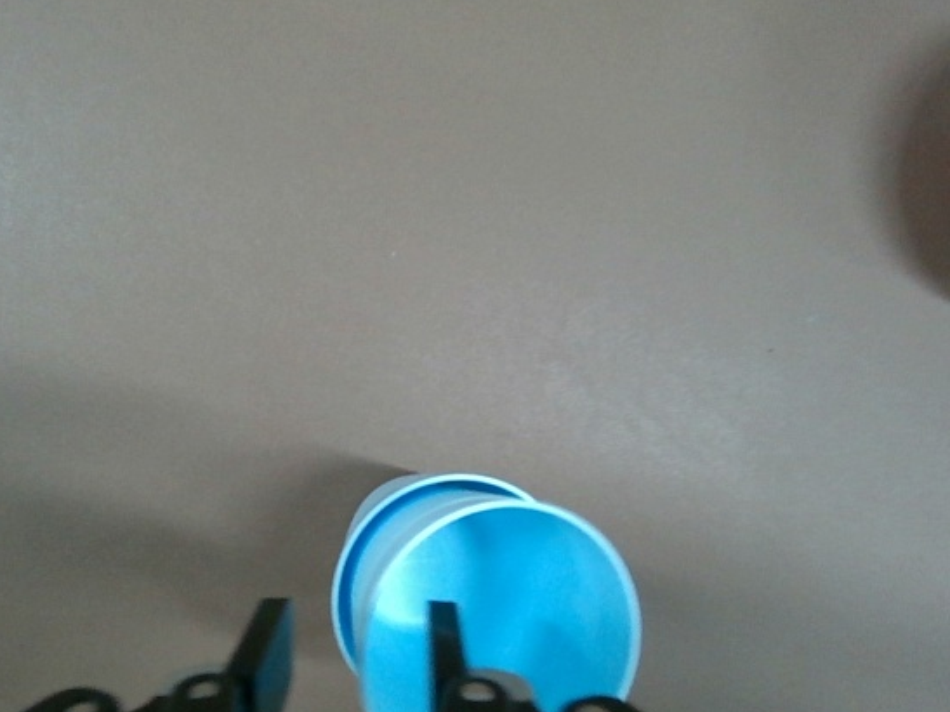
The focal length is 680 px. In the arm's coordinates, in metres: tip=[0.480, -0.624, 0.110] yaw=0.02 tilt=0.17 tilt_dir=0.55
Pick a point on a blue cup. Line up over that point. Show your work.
Blue cup: pixel (542, 591)
Spot straight below the gripper: (352, 640)
Offset right in the image ≈ 0.070 m
Offset up in the image ≈ -0.003 m
Image right, in the arm's axes = (cos(yaw), sin(yaw)) = (cos(0.02), sin(0.02)) = (1.000, 0.020)
Image up, in the arm's axes = (-sin(yaw), cos(yaw)) = (-0.020, 1.000)
Move = offset right · image right + offset up · image up = 0.070 · (1.000, 0.020) + (-0.003) · (-0.020, 1.000) = (0.070, -0.002) m
Goal = tip + move = (0.480, -0.624) + (0.070, -0.002) = (0.550, -0.626) m
Distance to move = √(0.070² + (-0.002)²) = 0.070 m
Already lined up (within 0.02 m)? 0.070 ≥ 0.02, so no
